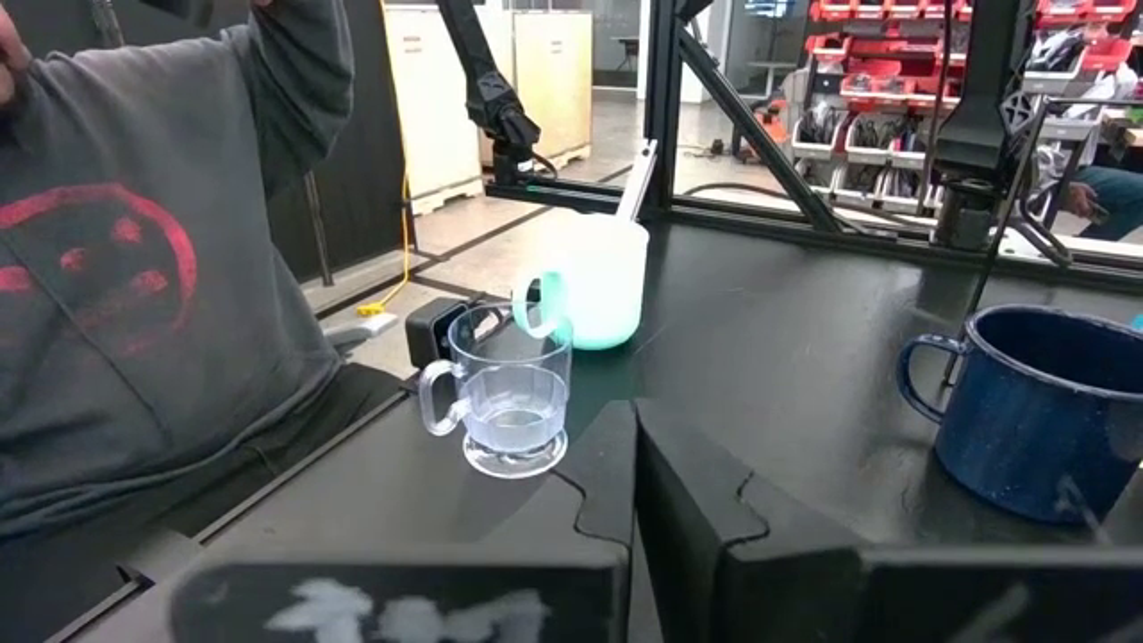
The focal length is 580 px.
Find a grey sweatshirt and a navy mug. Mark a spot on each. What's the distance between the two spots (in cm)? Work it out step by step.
Grey sweatshirt: at (165, 349), depth ≈ 62.8 cm
Navy mug: at (1042, 417), depth ≈ 29.3 cm
Gap in the image plane ≈ 69.0 cm
Depth gap = 62.8 − 29.3 = 33.5 cm
Distance = √(gap in the image plane² + depth gap²) = √(69.0² + 33.5²) = 76.7 cm
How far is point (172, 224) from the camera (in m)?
0.622
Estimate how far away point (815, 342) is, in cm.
49.1
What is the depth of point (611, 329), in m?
0.464
